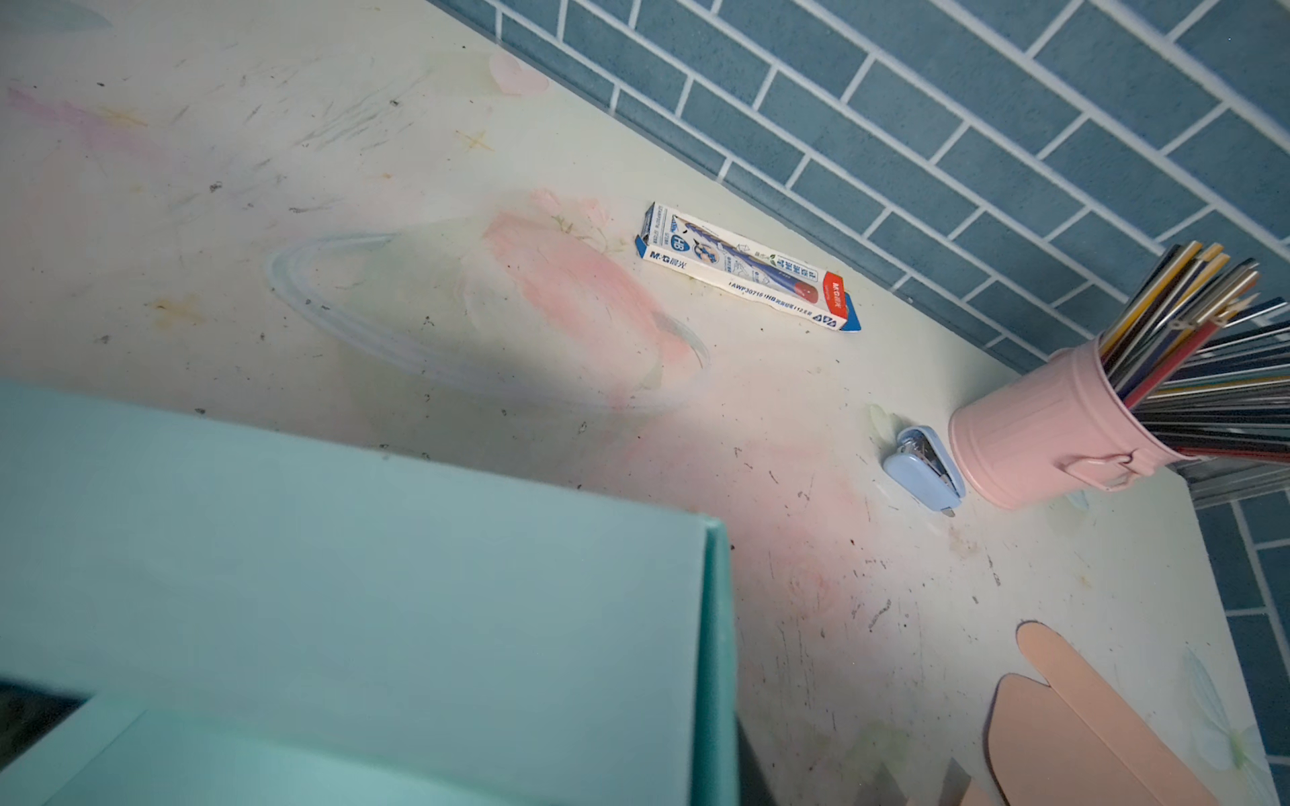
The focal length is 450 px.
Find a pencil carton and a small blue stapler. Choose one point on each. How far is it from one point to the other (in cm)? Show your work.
Pencil carton: pixel (678, 242), depth: about 36.4 cm
Small blue stapler: pixel (920, 465), depth: about 33.7 cm
Gap in the image plane: about 24.2 cm
Depth gap = 36.4 - 33.7 = 2.7 cm
Total distance = sqrt(gap in the image plane^2 + depth gap^2) = sqrt(24.2^2 + 2.7^2) = 24.4 cm
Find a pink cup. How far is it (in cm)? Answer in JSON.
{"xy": [1050, 434], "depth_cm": 32.7}
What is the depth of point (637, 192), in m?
0.395
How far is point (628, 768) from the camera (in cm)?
6.7
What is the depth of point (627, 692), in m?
0.077
